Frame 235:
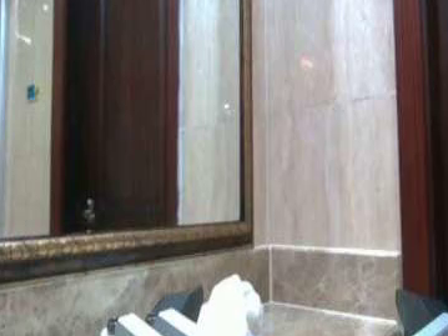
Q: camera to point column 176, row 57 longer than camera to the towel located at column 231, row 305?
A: yep
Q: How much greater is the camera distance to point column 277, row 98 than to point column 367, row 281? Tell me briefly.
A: Point column 277, row 98 is 8.8 in farther back.
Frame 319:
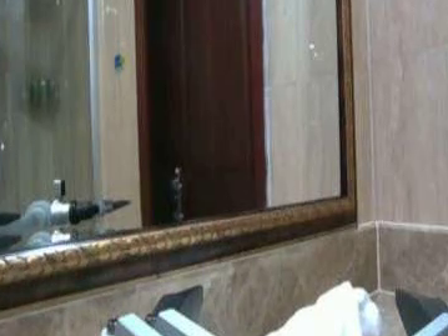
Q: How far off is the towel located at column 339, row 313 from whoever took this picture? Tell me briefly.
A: Approximately 18.8 in.
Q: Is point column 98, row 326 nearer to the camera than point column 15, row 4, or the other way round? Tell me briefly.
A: Point column 98, row 326 is closest.
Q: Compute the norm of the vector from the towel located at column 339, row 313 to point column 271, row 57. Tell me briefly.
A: Estimated: 31.2 in.
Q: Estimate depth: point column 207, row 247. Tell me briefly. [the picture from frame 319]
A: 24.6 in from the camera.
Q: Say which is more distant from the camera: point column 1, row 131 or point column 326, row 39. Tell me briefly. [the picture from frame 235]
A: point column 1, row 131
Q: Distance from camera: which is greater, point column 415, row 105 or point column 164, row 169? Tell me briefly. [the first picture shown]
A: My answer is point column 164, row 169.
